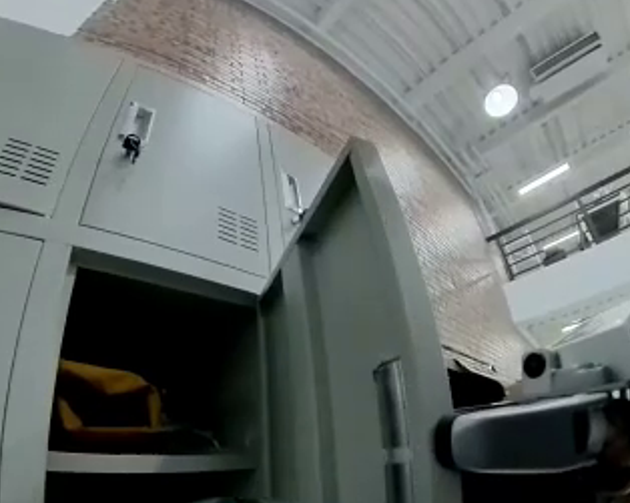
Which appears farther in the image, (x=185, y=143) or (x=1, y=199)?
(x=185, y=143)

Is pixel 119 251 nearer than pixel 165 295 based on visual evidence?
Yes

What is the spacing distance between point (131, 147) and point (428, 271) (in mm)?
2176

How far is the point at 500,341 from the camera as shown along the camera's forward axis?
314.7 cm

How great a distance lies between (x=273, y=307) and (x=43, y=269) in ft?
0.894

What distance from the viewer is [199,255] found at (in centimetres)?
37.1

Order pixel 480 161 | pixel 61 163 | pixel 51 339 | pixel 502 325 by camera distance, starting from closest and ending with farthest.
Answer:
pixel 51 339
pixel 61 163
pixel 502 325
pixel 480 161

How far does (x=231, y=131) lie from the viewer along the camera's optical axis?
0.582 meters

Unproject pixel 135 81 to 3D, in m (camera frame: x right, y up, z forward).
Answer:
(-0.291, 0.328, 0.481)

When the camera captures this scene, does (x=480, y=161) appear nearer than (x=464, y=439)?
No

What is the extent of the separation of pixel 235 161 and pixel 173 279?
27.7 cm

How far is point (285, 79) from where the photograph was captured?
7.568ft

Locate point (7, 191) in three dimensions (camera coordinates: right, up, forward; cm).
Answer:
(-31.4, 9.3, 23.0)

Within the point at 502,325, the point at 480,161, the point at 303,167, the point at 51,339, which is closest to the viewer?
the point at 51,339

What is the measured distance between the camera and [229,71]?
177.9cm

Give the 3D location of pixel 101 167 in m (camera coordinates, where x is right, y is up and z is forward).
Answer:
(-0.261, 0.126, 0.337)

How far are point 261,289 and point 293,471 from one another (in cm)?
24.1

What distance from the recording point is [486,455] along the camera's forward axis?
4.04 inches

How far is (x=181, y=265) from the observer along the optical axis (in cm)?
34.3

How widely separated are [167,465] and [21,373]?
18.2cm

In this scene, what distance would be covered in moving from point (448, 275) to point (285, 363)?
8.242 ft

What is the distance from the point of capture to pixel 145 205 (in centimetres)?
35.4

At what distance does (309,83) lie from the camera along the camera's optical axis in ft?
8.648
